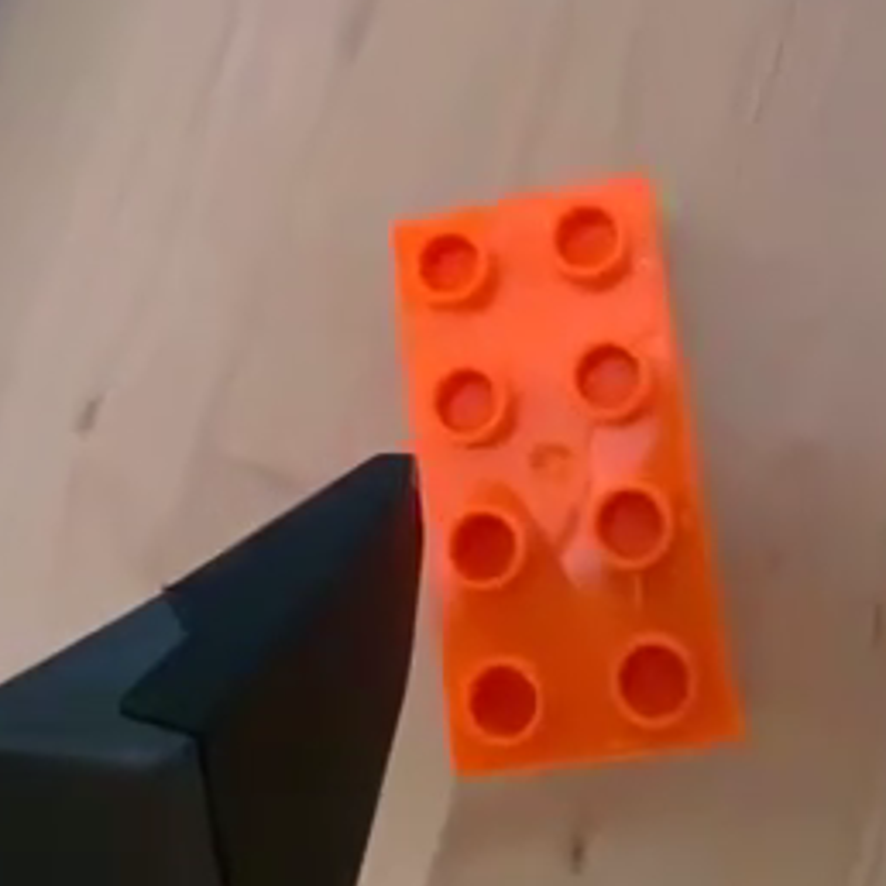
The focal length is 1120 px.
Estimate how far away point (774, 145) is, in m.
0.143
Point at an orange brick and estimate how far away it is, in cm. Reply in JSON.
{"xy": [561, 485], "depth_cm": 11.8}
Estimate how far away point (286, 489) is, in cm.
14.5
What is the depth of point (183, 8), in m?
0.162
